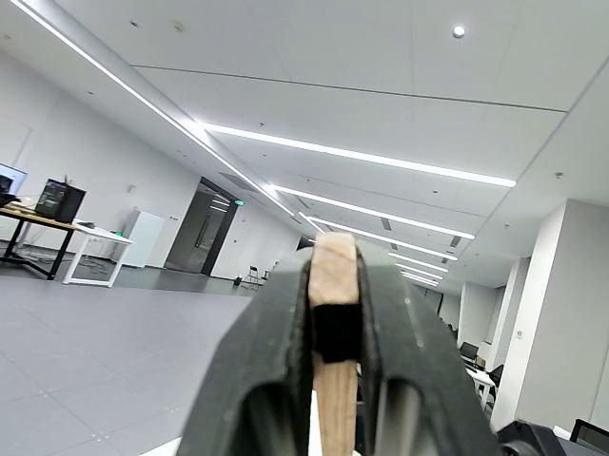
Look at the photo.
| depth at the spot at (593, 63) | 1.47 metres |
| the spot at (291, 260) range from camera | 0.08 metres |
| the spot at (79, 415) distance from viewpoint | 1.47 metres |
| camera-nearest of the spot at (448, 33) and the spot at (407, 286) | The spot at (407, 286) |
